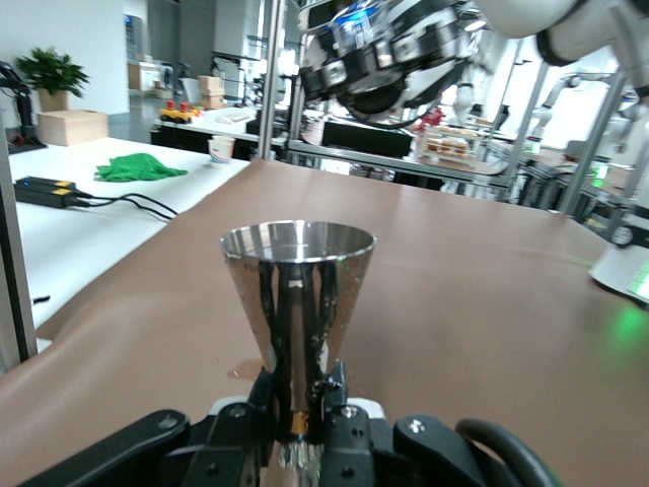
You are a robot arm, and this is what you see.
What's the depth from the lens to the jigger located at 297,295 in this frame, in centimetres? around 10.6 cm
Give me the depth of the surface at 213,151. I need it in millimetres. around 1317 mm
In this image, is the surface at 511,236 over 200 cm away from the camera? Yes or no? no
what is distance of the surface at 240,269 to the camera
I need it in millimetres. around 109 mm
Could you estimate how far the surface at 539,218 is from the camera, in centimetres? around 135.5 cm
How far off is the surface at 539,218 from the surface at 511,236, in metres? around 0.331 m
